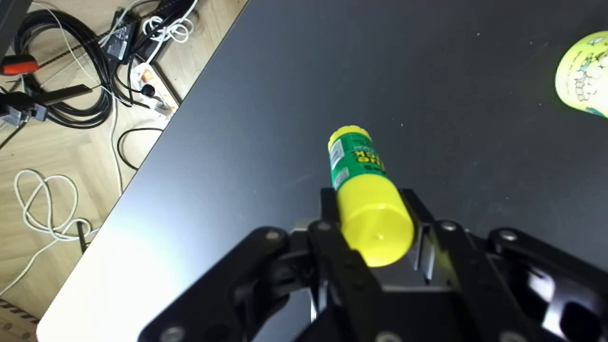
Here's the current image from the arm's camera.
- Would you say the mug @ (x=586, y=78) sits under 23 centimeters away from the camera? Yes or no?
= no
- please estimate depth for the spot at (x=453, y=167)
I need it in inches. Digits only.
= 16.9
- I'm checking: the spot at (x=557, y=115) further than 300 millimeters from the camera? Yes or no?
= yes
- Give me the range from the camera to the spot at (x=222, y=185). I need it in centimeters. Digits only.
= 42.7
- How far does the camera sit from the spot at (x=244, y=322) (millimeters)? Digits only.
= 98
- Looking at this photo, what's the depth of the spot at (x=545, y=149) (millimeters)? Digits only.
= 422
